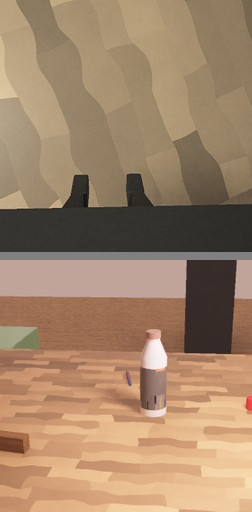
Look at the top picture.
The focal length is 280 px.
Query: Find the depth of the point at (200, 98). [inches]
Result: Looks like 11.5 in.
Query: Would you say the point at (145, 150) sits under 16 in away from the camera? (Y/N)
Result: Y
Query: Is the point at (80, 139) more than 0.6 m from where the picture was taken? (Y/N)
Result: N
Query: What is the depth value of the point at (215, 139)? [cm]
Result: The depth is 29.4 cm.
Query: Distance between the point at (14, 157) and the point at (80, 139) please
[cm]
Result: My estimate is 6.2 cm.
